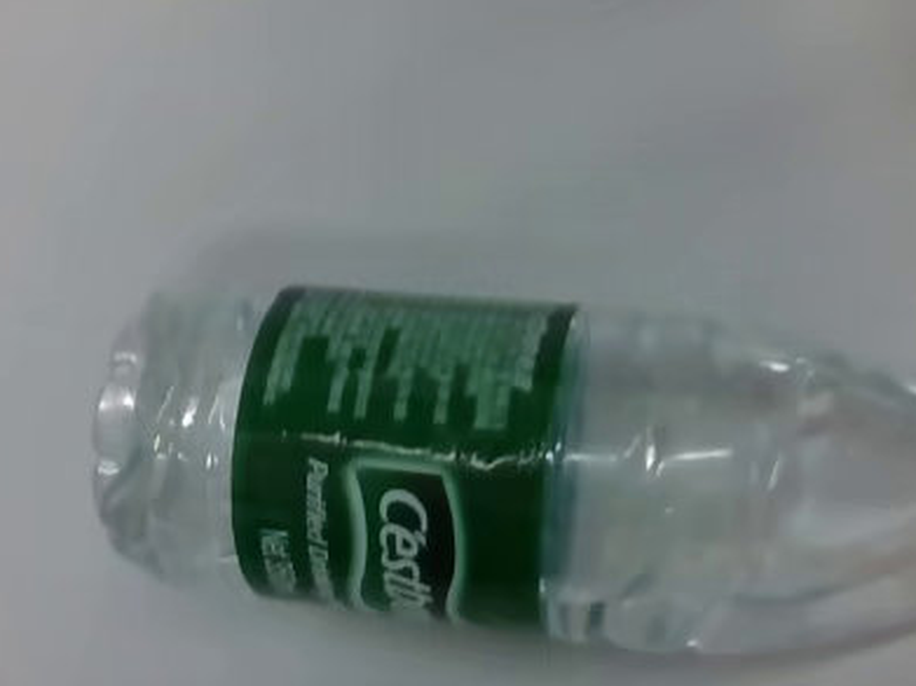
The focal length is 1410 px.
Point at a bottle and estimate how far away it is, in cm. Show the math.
Pixel: (631, 481)
Opposite edges: (612, 645), (643, 314)
Apparent span = √((643 - 612)² + (645 - 314)²) = 332 px
Physical span ≈ 6.0 cm
Depth = focal length × physical span / apparent span = 1410 × 6.0 / 332 = 25.5 cm
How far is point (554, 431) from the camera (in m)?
0.236
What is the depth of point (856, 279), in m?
0.293
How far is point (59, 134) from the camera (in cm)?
34.2
